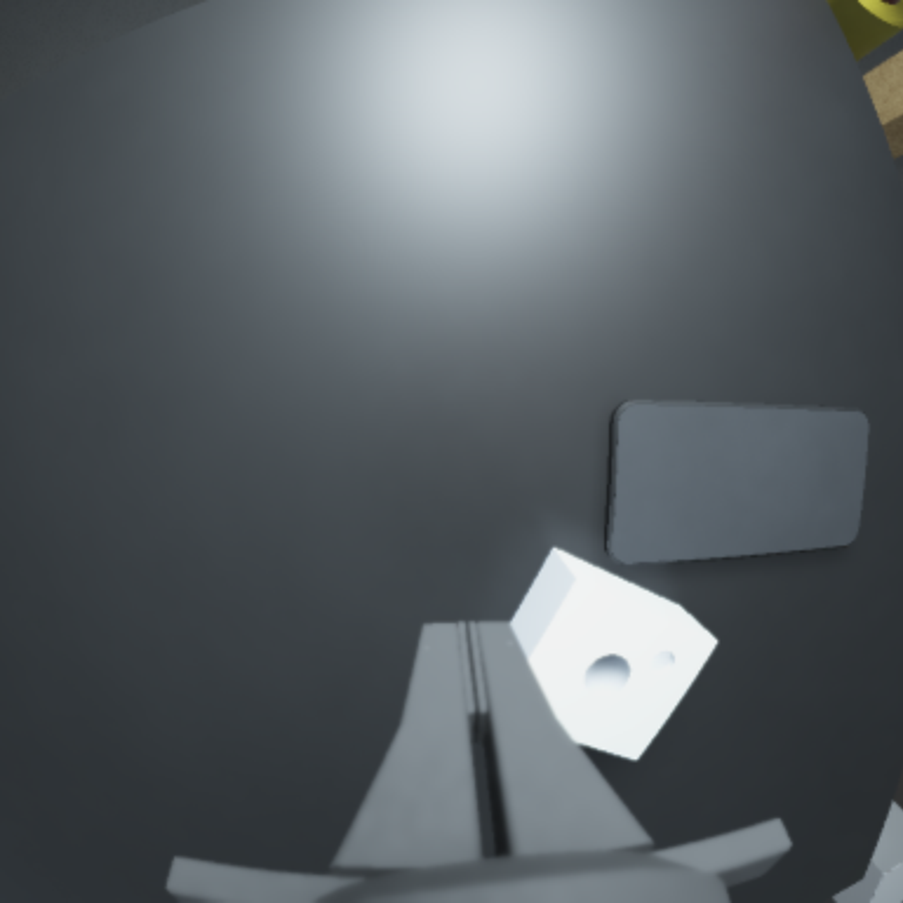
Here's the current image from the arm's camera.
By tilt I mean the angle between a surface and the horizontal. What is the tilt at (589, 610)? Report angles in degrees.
0

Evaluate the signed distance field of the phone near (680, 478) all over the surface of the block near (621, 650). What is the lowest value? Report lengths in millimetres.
7

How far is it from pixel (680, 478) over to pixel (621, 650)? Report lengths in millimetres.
83

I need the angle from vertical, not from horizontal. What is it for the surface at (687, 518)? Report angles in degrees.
90

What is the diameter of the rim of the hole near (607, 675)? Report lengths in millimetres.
21

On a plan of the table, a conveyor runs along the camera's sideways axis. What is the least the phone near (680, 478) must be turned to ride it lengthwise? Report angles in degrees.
0

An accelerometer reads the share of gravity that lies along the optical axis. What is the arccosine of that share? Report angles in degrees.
7

